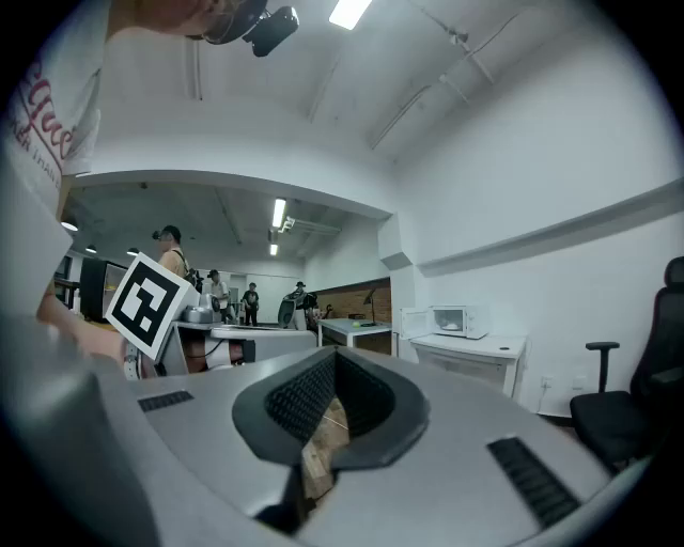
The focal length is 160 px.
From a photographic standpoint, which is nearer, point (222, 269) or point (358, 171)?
point (358, 171)

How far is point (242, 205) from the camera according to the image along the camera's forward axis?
3.693 meters

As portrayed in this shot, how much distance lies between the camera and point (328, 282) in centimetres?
448.5

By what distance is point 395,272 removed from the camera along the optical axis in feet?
6.746

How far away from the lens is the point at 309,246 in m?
5.907

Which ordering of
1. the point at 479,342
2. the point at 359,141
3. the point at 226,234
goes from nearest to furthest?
the point at 479,342
the point at 359,141
the point at 226,234

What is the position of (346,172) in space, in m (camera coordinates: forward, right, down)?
(1.769, 0.069, -1.165)

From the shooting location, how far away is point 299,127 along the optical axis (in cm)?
160.2

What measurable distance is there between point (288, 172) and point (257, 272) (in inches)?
214.15

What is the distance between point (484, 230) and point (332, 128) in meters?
2.233

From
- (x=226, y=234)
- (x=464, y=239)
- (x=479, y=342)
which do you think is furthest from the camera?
(x=226, y=234)

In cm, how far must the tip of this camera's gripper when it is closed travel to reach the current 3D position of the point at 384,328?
218.5

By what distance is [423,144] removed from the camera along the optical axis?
168.3 cm

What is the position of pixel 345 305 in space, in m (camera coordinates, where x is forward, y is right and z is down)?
(3.762, 0.111, 0.846)

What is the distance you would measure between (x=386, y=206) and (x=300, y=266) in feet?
17.423

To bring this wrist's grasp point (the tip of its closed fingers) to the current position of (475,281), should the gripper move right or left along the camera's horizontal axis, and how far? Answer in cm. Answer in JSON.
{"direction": "right", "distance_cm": 128.0}

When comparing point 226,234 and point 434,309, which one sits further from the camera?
point 226,234

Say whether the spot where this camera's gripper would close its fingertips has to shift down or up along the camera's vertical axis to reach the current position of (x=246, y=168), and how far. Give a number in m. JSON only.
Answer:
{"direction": "up", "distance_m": 1.015}

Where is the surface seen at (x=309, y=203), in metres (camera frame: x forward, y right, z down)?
(3.649, -0.753, -1.571)

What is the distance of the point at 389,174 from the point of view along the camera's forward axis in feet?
6.956

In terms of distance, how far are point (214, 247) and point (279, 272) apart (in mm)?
2845

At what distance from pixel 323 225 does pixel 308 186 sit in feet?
8.001

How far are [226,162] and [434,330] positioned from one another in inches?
97.95

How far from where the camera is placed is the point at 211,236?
527.6cm

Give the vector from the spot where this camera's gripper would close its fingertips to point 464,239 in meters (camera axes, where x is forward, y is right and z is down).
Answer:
(1.158, 1.143, -0.325)

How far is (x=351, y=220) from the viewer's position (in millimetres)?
3592

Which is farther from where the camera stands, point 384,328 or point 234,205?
point 234,205
